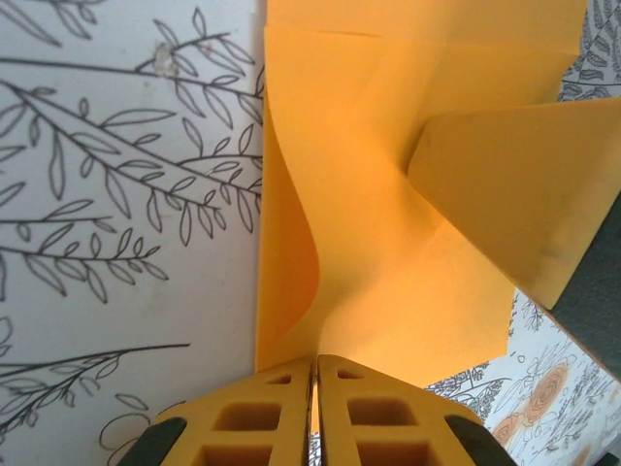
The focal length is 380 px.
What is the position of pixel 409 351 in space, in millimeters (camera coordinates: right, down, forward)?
(30, 35, 112)

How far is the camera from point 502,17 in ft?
0.288

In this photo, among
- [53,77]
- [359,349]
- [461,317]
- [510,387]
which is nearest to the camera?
[53,77]

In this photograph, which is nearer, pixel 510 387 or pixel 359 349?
pixel 359 349

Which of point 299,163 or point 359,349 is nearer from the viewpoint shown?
point 299,163

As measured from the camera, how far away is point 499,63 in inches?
3.62

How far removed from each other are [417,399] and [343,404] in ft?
0.045

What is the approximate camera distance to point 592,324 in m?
0.060

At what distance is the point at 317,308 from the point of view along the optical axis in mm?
87

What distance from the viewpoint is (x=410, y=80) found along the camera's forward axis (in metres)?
0.079

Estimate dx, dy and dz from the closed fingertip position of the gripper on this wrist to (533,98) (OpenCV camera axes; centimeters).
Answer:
(6.0, -7.2, 1.0)

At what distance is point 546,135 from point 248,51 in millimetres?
50

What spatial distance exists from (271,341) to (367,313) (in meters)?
0.026

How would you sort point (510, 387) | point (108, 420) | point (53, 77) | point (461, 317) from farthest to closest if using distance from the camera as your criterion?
point (510, 387)
point (461, 317)
point (108, 420)
point (53, 77)

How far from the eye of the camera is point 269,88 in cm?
6.4

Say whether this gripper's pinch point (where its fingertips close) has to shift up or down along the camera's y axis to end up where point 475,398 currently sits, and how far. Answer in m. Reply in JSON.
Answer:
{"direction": "down", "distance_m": 0.033}

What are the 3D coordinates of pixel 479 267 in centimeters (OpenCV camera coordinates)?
(5.3, 1.0, 11.6)

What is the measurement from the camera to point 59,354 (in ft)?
0.199

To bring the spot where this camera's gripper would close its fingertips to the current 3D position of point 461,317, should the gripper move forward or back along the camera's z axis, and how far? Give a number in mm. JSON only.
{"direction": "forward", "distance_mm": 27}

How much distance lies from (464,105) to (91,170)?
0.261 feet

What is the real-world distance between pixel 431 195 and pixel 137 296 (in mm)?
59

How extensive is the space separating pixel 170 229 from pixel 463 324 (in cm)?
9.9

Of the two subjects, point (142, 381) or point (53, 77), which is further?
point (142, 381)

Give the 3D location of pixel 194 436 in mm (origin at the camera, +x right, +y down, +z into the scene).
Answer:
(-17, 32, 59)

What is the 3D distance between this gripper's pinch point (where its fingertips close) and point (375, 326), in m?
0.020

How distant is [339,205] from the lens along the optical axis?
80 millimetres

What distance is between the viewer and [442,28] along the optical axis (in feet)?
0.260
